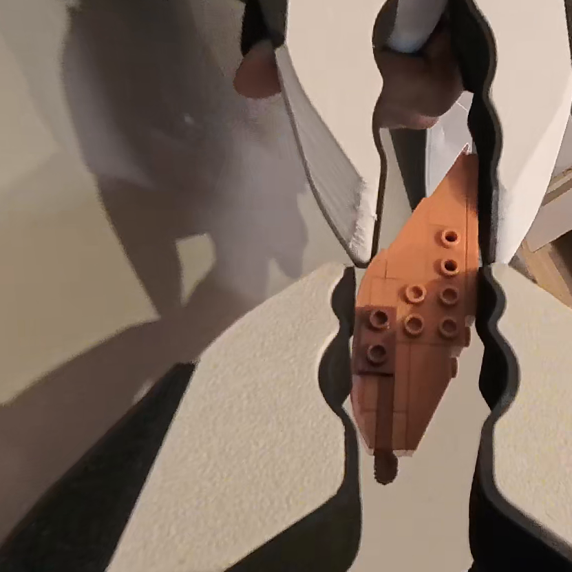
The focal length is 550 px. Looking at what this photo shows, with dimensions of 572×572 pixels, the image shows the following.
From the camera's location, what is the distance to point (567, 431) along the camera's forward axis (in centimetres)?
7.4

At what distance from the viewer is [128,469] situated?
81 millimetres

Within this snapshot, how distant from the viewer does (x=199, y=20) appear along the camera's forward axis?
0.951 feet

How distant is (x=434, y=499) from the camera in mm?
236

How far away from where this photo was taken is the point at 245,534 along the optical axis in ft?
0.226

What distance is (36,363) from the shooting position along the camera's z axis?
182 mm

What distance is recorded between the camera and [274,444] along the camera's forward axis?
0.081m

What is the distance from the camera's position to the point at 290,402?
88mm
